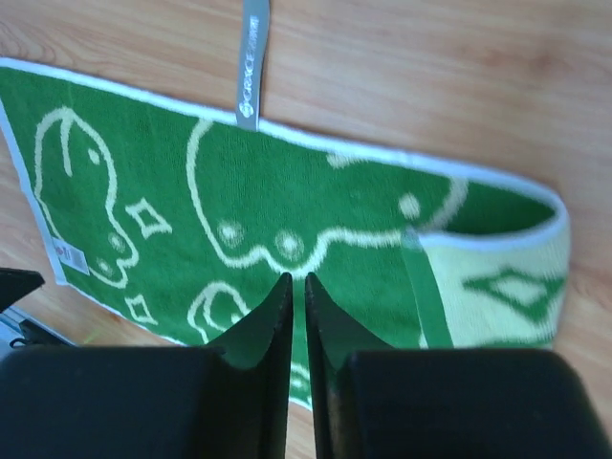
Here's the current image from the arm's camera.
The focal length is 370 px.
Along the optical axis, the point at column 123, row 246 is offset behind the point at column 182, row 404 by 11 in.
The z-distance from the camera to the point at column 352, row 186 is 8 in.
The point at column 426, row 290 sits 8 in from the camera.
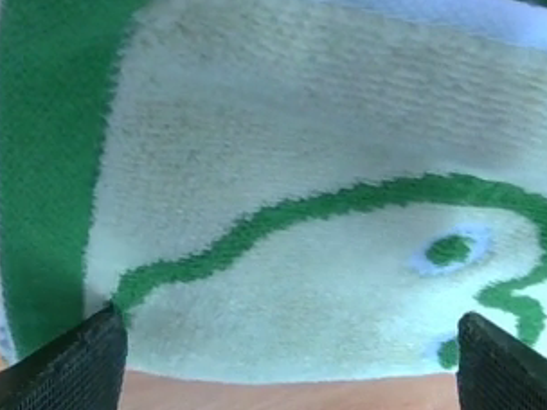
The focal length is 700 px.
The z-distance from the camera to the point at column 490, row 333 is 5 in.
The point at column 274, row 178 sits 5 in from the camera.
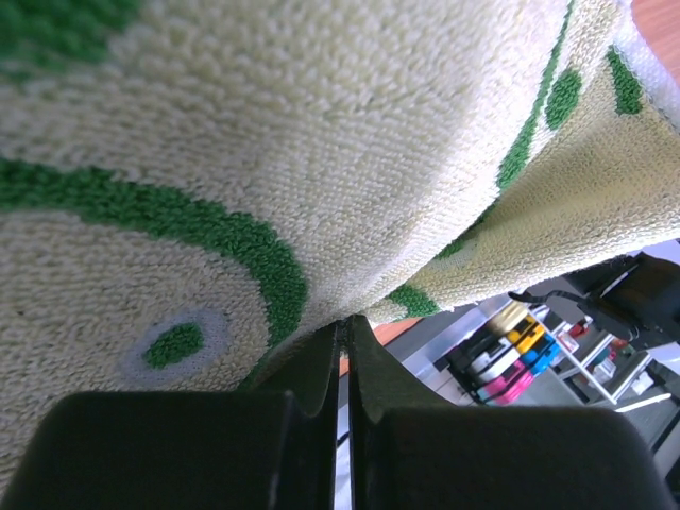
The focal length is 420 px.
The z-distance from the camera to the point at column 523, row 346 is 144 in.
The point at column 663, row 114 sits 4 in from the camera.
